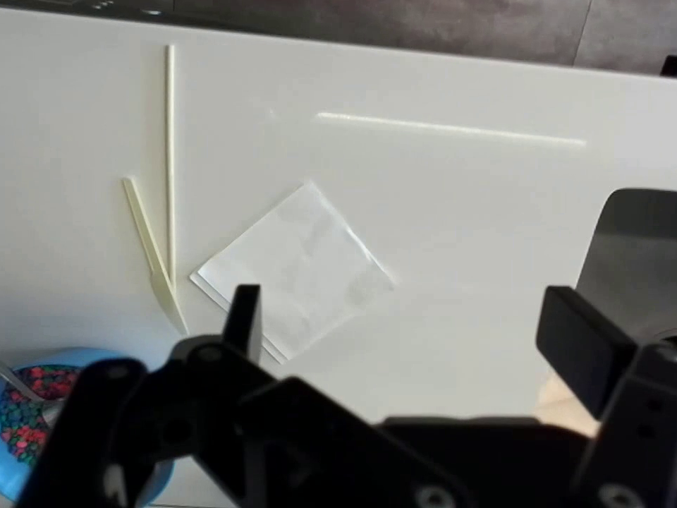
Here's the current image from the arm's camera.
lens-to-point (x=639, y=26) distance = 123 centimetres.
more distant: point (x=470, y=217) or point (x=447, y=24) = Point (x=447, y=24).
direct distance point (x=447, y=24)–point (x=285, y=267) = 97 centimetres.
point (x=486, y=263) depth estimate = 46 centimetres.
